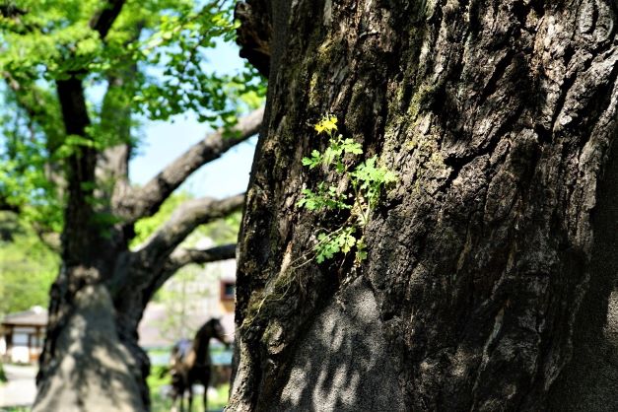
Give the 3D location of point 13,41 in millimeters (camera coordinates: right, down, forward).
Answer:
(-4553, -2527, 11109)

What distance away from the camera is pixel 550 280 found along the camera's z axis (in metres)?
3.71

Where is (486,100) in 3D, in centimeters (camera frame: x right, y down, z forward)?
(91, -54, 370)

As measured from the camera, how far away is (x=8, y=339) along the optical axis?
5109cm

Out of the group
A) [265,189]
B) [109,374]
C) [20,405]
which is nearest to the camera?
[265,189]

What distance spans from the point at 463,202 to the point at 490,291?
0.49 m

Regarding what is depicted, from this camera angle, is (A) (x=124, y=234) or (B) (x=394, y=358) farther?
(A) (x=124, y=234)

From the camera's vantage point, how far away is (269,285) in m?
4.30

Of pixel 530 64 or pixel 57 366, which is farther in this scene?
pixel 57 366

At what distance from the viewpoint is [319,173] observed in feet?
13.5

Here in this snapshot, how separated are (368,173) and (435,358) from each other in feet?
3.42

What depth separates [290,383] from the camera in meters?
4.17

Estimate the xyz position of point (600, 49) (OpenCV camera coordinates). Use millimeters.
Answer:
(1500, -803, 3709)

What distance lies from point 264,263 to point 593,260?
1.92 m

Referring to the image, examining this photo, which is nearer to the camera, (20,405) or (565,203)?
(565,203)

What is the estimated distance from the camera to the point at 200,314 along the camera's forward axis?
46750 millimetres

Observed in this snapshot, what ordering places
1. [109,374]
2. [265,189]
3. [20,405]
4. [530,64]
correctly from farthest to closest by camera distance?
[20,405] → [109,374] → [265,189] → [530,64]

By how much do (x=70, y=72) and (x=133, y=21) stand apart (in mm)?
6090

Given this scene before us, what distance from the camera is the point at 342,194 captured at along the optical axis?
4.02 meters

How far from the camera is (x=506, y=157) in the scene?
145 inches

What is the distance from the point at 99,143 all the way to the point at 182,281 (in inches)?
959

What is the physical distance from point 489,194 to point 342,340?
3.78 feet

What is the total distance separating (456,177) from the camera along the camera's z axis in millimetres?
3732
